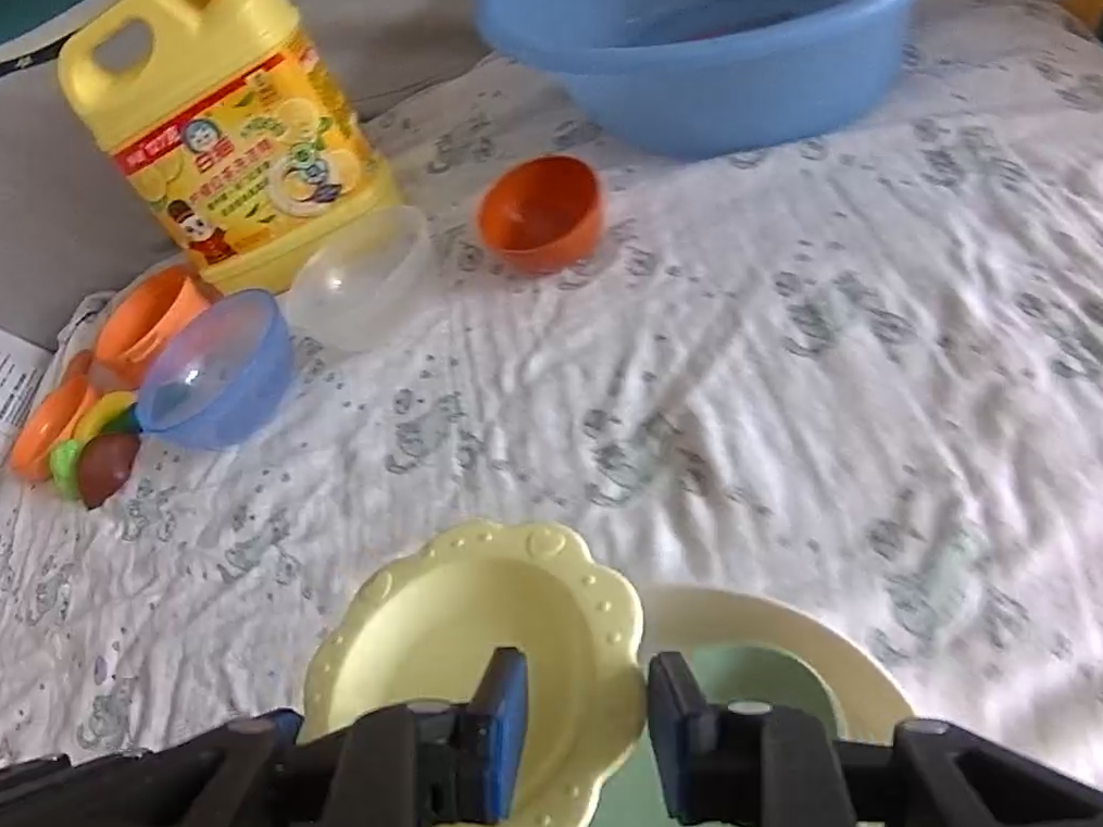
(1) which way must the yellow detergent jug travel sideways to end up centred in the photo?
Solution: right
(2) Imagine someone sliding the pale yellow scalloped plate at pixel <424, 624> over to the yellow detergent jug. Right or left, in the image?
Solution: left
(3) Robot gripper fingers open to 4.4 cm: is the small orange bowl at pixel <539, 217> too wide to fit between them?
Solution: yes
